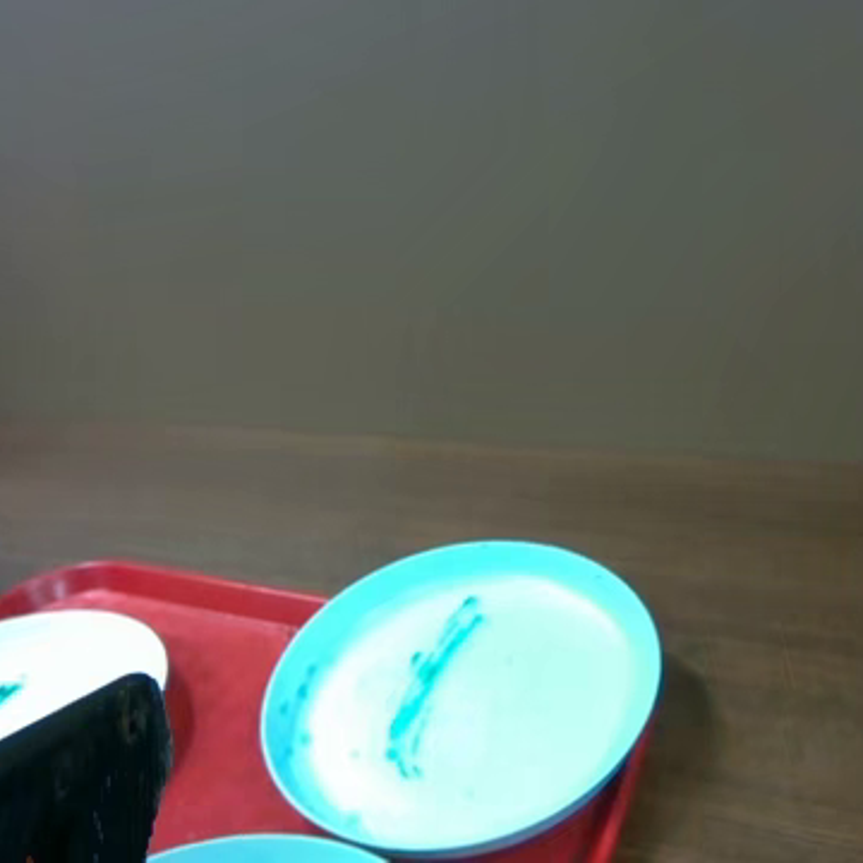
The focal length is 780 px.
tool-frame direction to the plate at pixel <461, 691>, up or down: Down
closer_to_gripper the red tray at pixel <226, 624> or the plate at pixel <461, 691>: The plate
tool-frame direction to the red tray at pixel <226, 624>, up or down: Down
